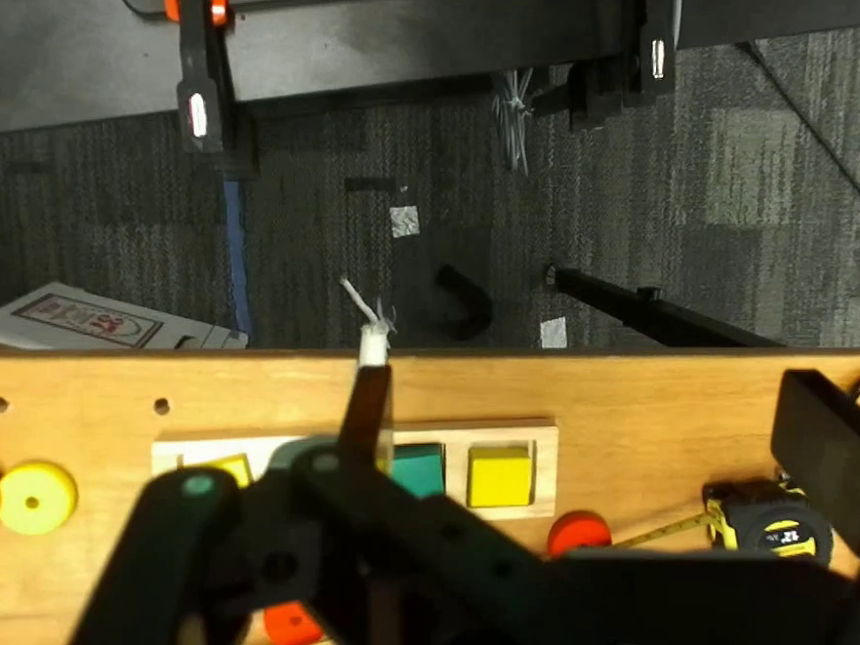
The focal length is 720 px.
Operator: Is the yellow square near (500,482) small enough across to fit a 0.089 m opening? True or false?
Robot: true
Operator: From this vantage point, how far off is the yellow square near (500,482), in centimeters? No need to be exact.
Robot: The depth is 39 cm.
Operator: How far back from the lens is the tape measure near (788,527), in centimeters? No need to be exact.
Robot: Its depth is about 40 cm.
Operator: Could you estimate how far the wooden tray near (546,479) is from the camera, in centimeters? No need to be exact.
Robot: Maybe 40 cm.
